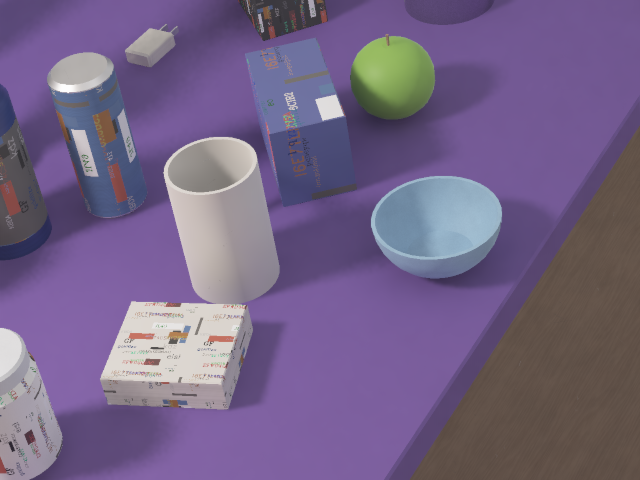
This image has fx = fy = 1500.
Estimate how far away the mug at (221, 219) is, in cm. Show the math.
True size: about 12.6 cm
Opposite edges: (204, 139), (239, 303)
Size in the image = sqrt((239 - 204)^2 + (303 - 139)^2) = 168 px
Distance from the camera = focal length * true size / size in the image = 1500 * 12.6 / 168 = 112.5 cm
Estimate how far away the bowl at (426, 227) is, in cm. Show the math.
True size: about 9.6 cm
Opposite edges: (371, 227), (500, 227)
Size in the image = 500 - 371 = 129 px
Distance from the camera = focal length * true size / size in the image = 1500 * 9.6 / 129 = 111.6 cm
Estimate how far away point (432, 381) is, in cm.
104.9
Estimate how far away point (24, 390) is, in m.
0.99
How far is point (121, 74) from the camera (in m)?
1.41
